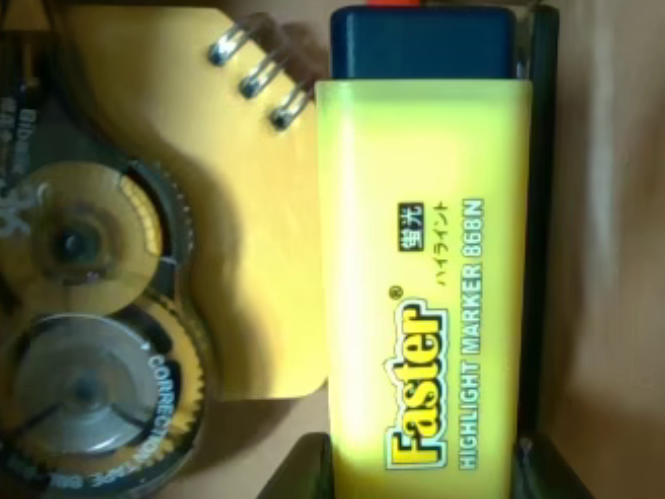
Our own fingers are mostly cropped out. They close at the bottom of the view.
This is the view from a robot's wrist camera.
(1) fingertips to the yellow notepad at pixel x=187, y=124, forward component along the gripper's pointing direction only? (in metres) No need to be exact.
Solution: approximately 0.05 meters
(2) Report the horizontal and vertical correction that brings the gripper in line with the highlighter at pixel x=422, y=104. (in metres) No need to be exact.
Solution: 0.00 meters to the right, then 0.06 meters up
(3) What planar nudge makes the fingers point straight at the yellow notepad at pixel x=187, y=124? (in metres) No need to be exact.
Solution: 0.04 meters to the left, then 0.04 meters up
